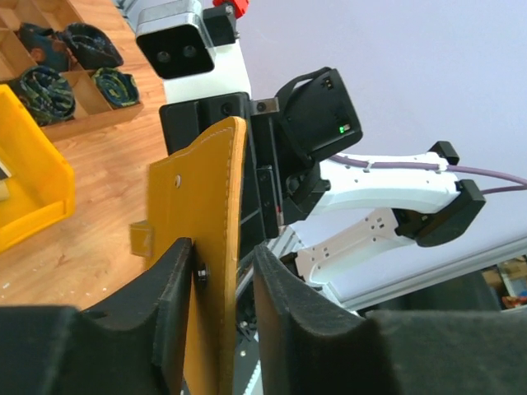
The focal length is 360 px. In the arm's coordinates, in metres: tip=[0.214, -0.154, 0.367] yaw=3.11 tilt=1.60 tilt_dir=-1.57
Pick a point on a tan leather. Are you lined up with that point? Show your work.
Tan leather: pixel (193, 207)
Spot straight below the gripper: left of the image
Gap right in the image ≈ -0.019 m (measured parallel to the ground, though from here the point appears right of the landing spot)
Gap up in the image ≈ 0.008 m
Image right, in the arm's axes = (cos(yaw), sin(yaw)) = (cos(3.11), sin(3.11)) = (-1.000, 0.032)
Image up, in the arm's axes = (-sin(yaw), cos(yaw)) = (-0.032, -1.000)
Move = gap right * image right + gap up * image up = -0.019 * (-1.000, 0.032) + 0.008 * (-0.032, -1.000) = (0.019, -0.009) m
Goal = tip + move = (0.214, -0.154) + (0.019, -0.009) = (0.233, -0.163) m
Length of the move = sqrt(0.019^2 + (-0.009)^2) = 0.021 m
Lined up (within 0.02 m)? 0.021 >= 0.02, so no
